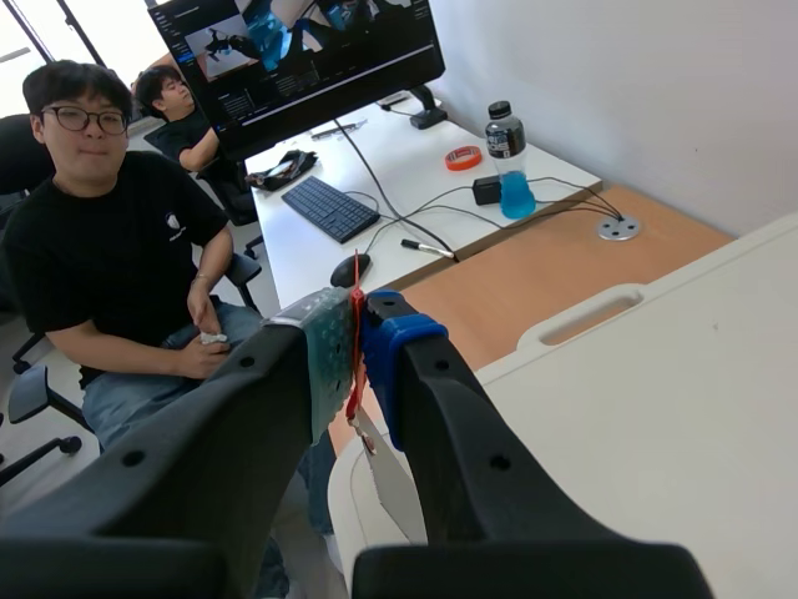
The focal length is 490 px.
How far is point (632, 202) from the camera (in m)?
0.902
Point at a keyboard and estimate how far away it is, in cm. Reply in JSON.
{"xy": [339, 215], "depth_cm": 118.0}
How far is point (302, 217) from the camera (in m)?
1.259
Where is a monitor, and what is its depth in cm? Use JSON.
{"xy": [272, 69], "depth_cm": 115.3}
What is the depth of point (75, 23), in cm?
268.8
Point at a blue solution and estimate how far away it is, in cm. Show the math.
Position in the image: (516, 194)
Endpoints: (518, 171), (518, 219)
Span in the image = 219 − 171 = 48 px
Real span ≈ 9.2 cm
Distance from the camera = focal length × real span / span in the image = 490 × 9.2 / 48 = 93.9 cm
